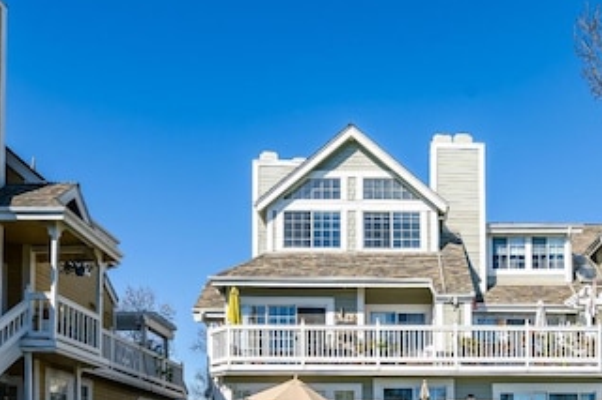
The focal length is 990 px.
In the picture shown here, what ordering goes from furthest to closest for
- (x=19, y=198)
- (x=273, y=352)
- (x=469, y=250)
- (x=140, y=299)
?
(x=140, y=299), (x=469, y=250), (x=273, y=352), (x=19, y=198)

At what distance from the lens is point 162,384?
96.6 feet

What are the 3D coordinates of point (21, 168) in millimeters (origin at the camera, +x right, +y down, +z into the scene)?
(-6413, -713, 23814)

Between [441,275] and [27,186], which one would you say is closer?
[27,186]

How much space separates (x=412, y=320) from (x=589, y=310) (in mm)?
4957

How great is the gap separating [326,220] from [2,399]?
10606 millimetres

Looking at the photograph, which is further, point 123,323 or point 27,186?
point 123,323

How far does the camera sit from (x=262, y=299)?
2668 cm

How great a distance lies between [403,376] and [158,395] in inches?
396

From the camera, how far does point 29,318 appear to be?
65.4 ft

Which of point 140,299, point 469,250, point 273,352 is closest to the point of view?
point 273,352

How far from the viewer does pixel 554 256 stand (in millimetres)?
29983

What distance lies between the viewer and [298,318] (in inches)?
1053

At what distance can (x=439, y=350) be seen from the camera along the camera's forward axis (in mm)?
24307

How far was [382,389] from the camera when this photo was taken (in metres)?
24.9

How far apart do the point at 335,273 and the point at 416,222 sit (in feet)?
12.0

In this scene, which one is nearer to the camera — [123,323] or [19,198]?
[19,198]

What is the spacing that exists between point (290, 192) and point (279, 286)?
11.3ft

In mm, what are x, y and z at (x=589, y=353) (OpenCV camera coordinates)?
(7178, 3836, 23910)

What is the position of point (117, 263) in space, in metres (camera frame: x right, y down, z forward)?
(-4.39, 1.56, 24.48)

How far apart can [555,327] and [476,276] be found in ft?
17.4

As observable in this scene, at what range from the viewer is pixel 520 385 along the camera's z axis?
24.6 m

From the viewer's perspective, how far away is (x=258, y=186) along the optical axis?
103ft
